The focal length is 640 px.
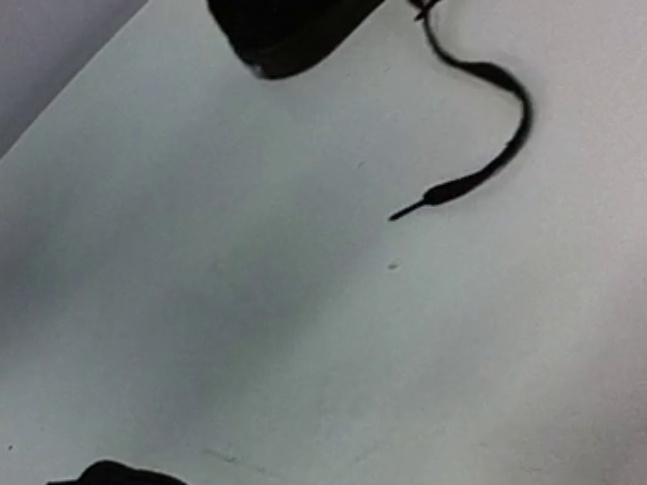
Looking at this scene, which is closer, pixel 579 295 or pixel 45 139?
pixel 579 295

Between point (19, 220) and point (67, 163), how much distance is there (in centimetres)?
5.6

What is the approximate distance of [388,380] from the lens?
0.274 meters

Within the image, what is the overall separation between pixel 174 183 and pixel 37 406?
0.528ft

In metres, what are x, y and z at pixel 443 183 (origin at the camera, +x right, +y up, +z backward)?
(0.058, 0.028, -0.302)

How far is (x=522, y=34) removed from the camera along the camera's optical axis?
1.085 ft

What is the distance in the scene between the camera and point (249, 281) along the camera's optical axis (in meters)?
0.327

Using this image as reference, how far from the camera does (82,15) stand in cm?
49.5

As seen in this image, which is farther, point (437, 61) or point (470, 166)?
point (437, 61)

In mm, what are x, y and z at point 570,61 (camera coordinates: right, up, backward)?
(131, 95, -311)

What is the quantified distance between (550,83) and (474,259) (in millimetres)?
105

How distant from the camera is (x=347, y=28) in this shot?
0.377 meters

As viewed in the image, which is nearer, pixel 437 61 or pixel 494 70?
pixel 494 70

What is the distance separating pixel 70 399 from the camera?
338 millimetres

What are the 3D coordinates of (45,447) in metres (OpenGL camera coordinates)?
(-0.160, -0.119, -0.330)

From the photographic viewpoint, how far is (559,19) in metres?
0.326

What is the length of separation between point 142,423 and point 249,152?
166 mm

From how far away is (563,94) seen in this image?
305mm

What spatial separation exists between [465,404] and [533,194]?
0.336 feet

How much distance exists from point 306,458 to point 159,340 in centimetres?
11.1

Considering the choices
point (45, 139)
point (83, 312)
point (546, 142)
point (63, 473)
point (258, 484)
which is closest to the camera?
point (258, 484)

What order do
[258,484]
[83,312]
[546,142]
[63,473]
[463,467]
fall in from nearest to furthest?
[463,467]
[258,484]
[546,142]
[63,473]
[83,312]

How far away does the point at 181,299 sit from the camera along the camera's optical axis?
0.339 m
